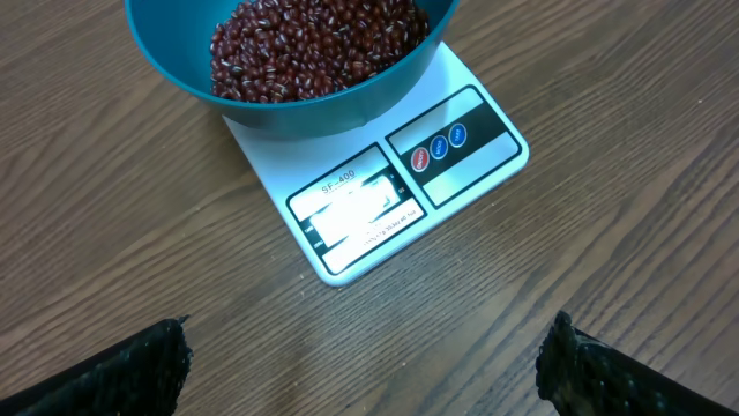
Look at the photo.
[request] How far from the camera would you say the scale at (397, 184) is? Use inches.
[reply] Roughly 9.0 in.
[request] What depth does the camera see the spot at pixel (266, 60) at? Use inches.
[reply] I'd estimate 8.6 in.
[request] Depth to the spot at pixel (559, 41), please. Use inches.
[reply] Its depth is about 10.7 in.
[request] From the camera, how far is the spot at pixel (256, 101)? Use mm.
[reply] Close to 206 mm.
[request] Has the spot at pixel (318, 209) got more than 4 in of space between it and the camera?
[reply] yes
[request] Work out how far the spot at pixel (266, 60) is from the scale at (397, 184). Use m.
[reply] Roughly 0.106 m.
